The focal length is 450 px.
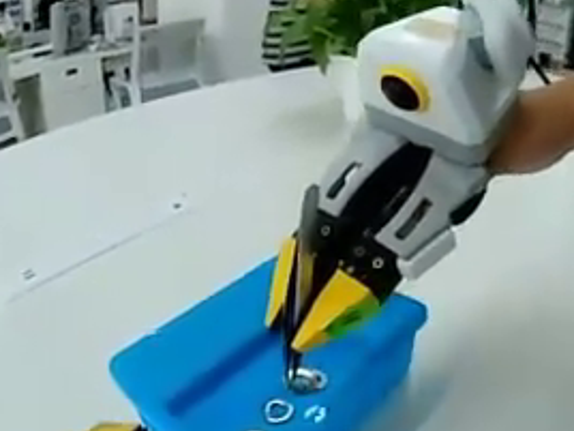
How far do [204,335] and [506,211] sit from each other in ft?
1.27

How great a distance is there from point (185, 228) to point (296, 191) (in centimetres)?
15.0

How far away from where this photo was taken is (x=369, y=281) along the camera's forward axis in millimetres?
214

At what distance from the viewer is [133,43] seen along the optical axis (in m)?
2.30

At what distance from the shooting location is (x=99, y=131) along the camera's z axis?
886 millimetres

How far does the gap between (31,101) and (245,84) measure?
1.75m

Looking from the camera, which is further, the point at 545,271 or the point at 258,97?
the point at 258,97

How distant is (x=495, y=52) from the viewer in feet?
0.58

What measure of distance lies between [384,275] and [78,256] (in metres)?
0.36

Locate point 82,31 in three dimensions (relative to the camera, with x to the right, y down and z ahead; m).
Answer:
(-1.573, -1.323, 2.912)

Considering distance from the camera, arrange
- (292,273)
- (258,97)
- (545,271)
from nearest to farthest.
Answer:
1. (292,273)
2. (545,271)
3. (258,97)

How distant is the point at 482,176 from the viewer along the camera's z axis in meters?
0.21

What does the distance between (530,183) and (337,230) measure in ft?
1.50

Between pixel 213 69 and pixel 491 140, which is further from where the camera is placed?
pixel 213 69

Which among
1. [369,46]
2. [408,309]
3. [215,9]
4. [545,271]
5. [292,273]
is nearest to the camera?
[369,46]

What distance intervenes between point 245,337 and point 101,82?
2.50 metres

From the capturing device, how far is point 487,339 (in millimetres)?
309

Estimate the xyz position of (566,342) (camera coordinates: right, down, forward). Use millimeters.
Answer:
(213, 100, 293)

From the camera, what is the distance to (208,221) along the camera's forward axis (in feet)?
1.65

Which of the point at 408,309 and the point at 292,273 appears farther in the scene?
the point at 408,309

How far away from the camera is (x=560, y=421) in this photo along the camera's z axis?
0.752 feet

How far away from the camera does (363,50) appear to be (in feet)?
0.68

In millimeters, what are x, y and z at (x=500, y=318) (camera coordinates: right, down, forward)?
(170, 84, 330)
